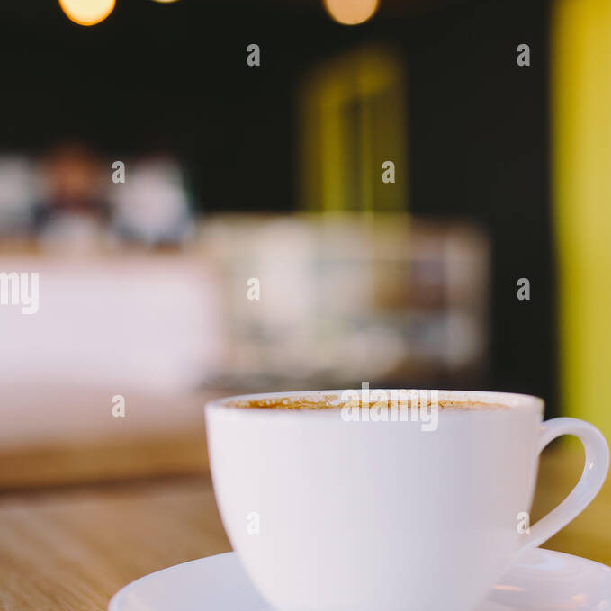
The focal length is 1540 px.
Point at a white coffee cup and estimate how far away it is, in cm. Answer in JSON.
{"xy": [385, 506], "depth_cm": 41.9}
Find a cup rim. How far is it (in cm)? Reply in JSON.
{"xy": [338, 401], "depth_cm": 47.3}
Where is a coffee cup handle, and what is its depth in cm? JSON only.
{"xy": [584, 480], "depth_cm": 47.6}
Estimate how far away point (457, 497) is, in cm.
42.5
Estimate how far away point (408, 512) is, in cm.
42.0
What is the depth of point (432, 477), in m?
0.420
